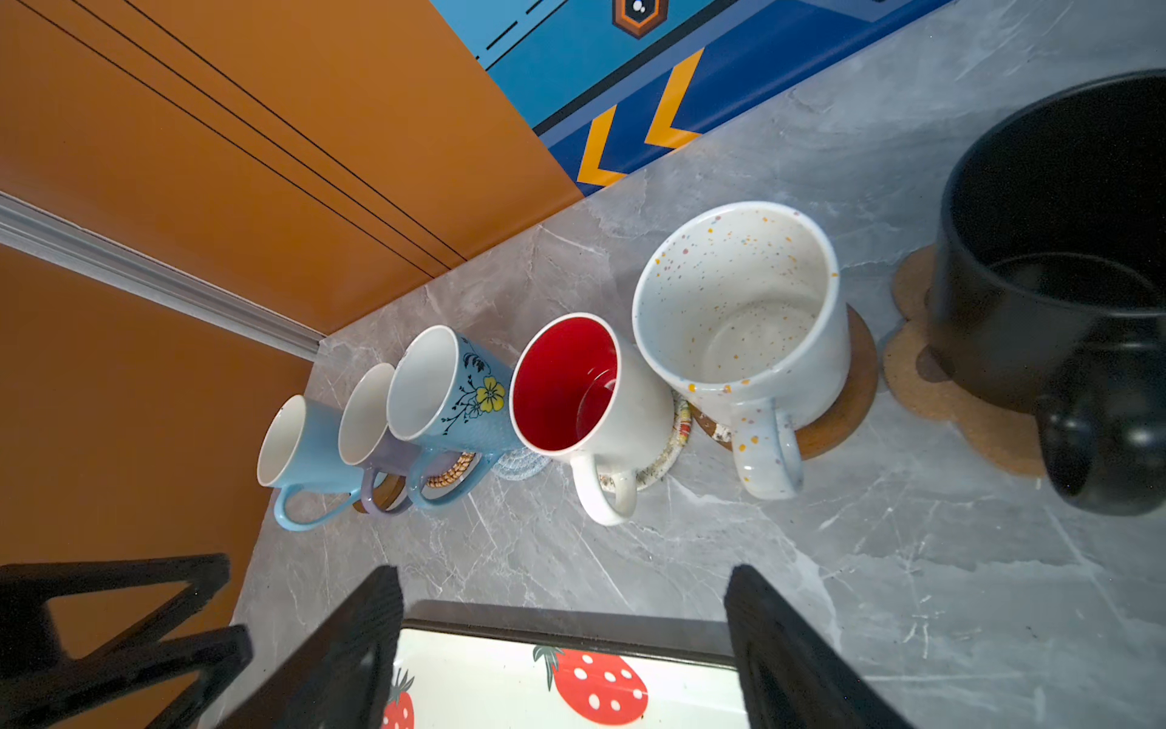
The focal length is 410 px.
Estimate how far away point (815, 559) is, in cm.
21.5
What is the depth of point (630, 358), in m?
0.23
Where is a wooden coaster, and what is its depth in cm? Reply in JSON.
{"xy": [840, 421], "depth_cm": 22.2}
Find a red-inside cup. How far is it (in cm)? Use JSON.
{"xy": [568, 368], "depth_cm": 30.0}
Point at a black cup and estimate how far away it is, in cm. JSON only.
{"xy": [1050, 262], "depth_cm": 19.3}
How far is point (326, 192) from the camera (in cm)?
49.1
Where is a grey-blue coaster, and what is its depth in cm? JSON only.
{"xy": [520, 464], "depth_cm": 35.1}
